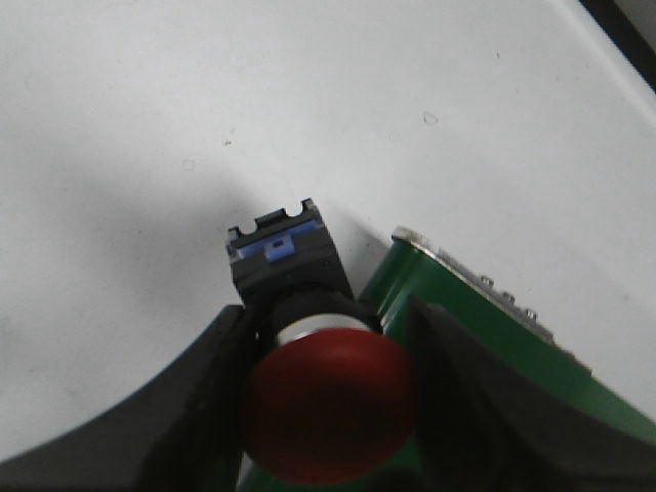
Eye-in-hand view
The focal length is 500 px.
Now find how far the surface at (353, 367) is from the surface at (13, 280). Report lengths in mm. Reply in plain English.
The direct distance between the surface at (13, 280) and the surface at (353, 367) works out to 173 millimeters.
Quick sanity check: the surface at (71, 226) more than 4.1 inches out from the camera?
yes
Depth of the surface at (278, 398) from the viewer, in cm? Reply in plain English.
The surface at (278, 398) sits 9.8 centimeters from the camera.
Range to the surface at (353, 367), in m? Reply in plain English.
Along the camera's viewing axis, the surface at (353, 367) is 0.099 meters out.
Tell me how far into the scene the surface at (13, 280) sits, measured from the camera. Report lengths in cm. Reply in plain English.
Along the camera's viewing axis, the surface at (13, 280) is 20.9 centimeters out.
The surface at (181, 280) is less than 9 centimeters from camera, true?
no
